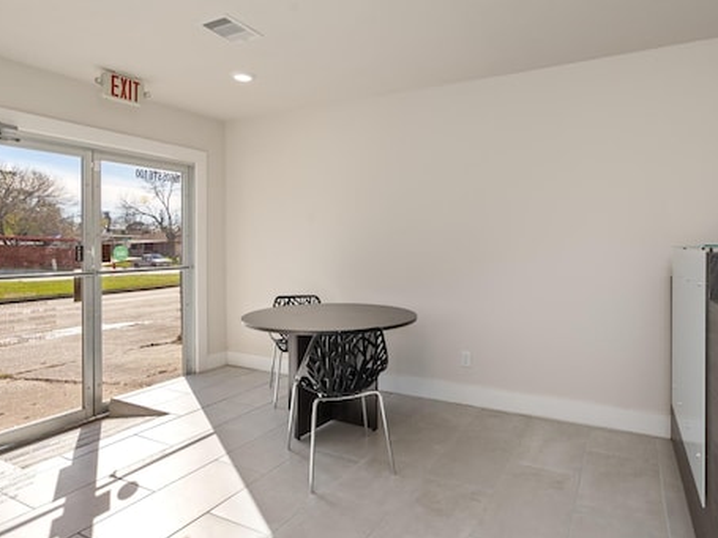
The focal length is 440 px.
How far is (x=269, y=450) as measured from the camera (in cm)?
289

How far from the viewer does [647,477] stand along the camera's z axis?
7.81 feet

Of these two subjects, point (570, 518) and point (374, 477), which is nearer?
point (570, 518)

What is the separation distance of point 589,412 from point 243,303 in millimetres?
3448

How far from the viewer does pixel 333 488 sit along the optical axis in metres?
2.42

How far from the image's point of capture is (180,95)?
155 inches

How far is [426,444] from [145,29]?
3.14m

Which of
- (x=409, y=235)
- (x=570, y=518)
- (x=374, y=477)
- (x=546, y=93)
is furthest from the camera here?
(x=409, y=235)

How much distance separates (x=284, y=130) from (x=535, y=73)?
2.43m

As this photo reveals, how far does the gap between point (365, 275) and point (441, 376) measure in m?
1.11

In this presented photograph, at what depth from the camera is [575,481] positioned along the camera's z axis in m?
2.38

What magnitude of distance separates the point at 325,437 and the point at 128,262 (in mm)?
2379

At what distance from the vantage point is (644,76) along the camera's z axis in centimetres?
276

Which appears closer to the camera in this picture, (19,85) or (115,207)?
(19,85)

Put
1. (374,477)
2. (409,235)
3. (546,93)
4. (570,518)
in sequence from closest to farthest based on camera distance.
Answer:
(570,518)
(374,477)
(546,93)
(409,235)

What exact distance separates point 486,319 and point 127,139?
11.1ft

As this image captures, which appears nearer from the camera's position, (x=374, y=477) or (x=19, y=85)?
(x=374, y=477)

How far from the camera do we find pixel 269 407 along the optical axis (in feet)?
11.9

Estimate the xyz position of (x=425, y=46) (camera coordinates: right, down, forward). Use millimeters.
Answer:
(450, -1489, 2816)

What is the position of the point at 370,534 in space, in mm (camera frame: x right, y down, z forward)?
(61, 1188, 2037)

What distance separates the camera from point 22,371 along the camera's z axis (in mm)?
3422

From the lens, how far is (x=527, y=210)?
3.22 meters

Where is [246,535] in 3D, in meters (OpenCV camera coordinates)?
(-0.49, 1.19, 2.07)
